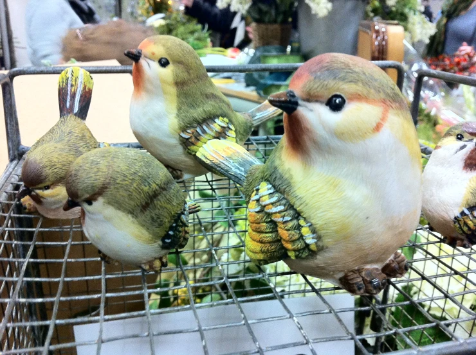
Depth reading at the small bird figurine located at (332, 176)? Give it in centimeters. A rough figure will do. 28 cm
